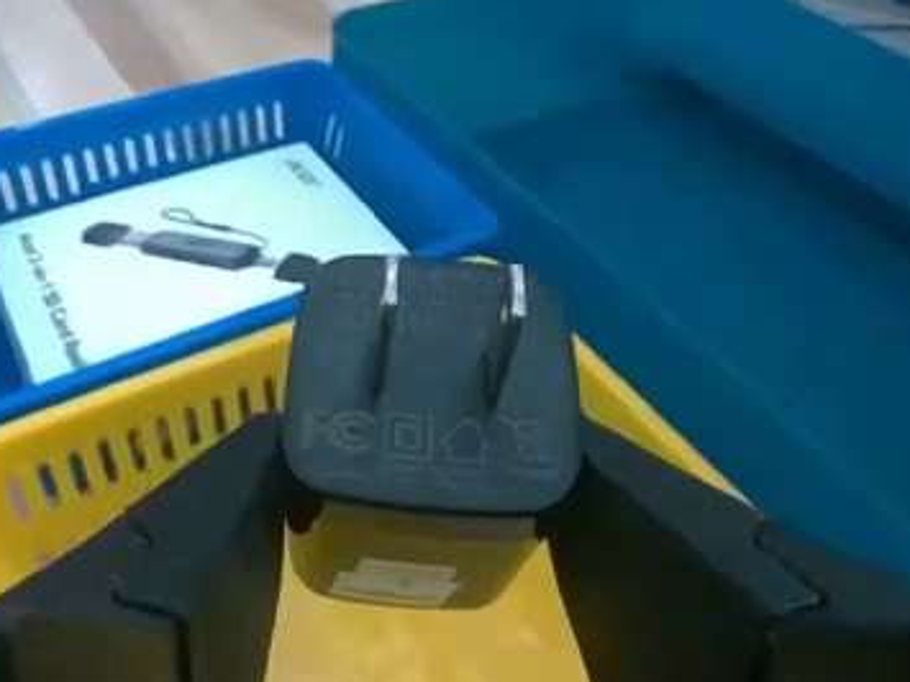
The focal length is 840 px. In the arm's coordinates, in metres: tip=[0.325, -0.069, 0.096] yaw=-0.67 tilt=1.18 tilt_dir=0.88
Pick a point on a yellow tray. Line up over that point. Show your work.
Yellow tray: at (398, 680)
Where the gripper would land: (416, 442)
Gap right in the image ≈ 0.011 m (measured parallel to the ground, though from here the point appears left of the landing spot)
Gap up in the image ≈ 0.018 m (measured parallel to the ground, though from here the point appears below the landing spot)
Image right, in the arm's axes = (cos(yaw), sin(yaw)) = (cos(-0.67), sin(-0.67)) = (0.784, -0.621)
Image up, in the arm's axes = (-sin(yaw), cos(yaw)) = (0.621, 0.784)
Move = gap right · image right + gap up · image up = 0.011 · (0.784, -0.621) + 0.018 · (0.621, 0.784) = (0.020, 0.007) m
Target = tip + move = (0.325, -0.069) + (0.020, 0.007) = (0.345, -0.062) m
Length of the move = √(0.020² + 0.007²) = 0.021 m
Lined up before moving (within 0.02 m)? 0.021 ≥ 0.02, so no
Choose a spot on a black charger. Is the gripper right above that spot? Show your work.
Black charger: at (431, 373)
Where the gripper would land: (416, 442)
Gap right in the image ≈ 0.000 m
Gap up in the image ≈ -0.004 m
Image right, in the arm's axes = (cos(yaw), sin(yaw)) = (cos(-0.67), sin(-0.67)) = (0.784, -0.621)
Image up, in the arm's axes = (-sin(yaw), cos(yaw)) = (0.621, 0.784)
Move = gap right · image right + gap up · image up = 0.000 · (0.784, -0.621) + (-0.004) · (0.621, 0.784) = (-0.002, -0.003) m
Target = tip + move = (0.325, -0.069) + (-0.002, -0.003) = (0.323, -0.072) m
Length of the move = √((-0.002)² + (-0.003)²) = 0.004 m
Lined up (within 0.02 m)? 0.004 < 0.02, so yes
